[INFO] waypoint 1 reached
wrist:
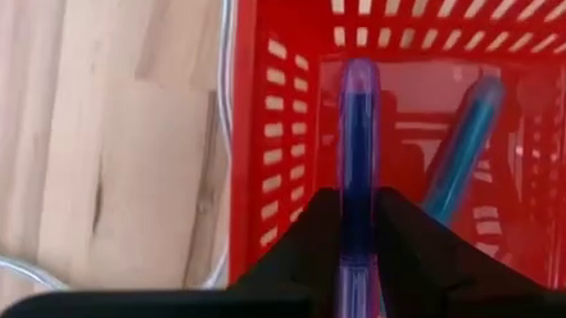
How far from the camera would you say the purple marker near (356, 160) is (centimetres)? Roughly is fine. about 9 cm
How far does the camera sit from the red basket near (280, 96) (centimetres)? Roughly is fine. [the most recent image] about 11 cm
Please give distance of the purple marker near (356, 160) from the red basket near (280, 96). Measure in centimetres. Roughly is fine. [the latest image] about 3 cm
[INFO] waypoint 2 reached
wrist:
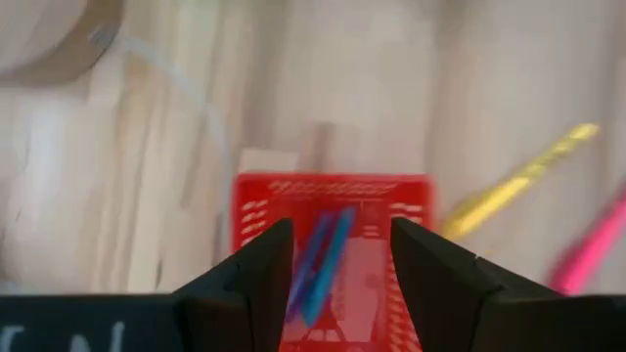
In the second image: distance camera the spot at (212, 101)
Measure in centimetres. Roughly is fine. about 23 cm
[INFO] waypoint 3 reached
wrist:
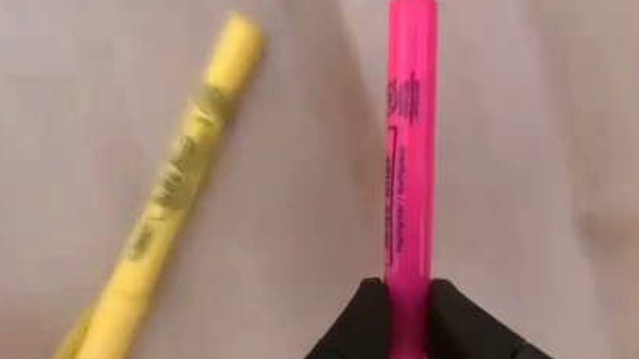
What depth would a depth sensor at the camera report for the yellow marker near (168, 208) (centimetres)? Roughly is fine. about 13 cm
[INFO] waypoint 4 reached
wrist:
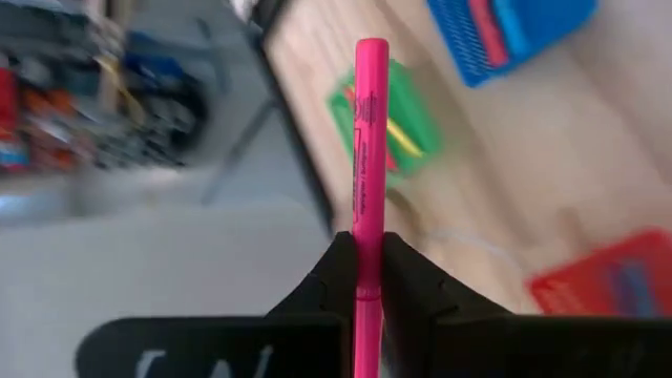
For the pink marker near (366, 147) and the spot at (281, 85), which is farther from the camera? the spot at (281, 85)
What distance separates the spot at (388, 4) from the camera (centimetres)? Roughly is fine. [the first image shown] about 11 cm
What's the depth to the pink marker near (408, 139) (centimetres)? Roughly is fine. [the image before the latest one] about 9 cm
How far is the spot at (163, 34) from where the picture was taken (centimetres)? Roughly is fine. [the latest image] about 279 cm
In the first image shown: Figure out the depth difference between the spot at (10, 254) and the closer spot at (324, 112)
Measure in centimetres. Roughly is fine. about 3 cm
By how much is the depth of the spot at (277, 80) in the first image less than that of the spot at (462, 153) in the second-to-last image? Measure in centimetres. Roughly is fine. 2 cm
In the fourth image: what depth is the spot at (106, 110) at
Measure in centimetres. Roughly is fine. about 270 cm
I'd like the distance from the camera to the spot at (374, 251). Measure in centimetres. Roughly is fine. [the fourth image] about 10 cm
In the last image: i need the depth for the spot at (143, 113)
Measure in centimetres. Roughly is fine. about 289 cm
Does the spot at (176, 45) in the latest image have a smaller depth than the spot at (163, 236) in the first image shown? nope
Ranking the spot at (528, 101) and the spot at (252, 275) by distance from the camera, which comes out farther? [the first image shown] the spot at (528, 101)
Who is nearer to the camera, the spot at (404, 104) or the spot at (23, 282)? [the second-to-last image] the spot at (404, 104)
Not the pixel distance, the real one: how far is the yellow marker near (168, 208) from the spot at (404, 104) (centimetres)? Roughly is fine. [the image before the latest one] about 7 cm
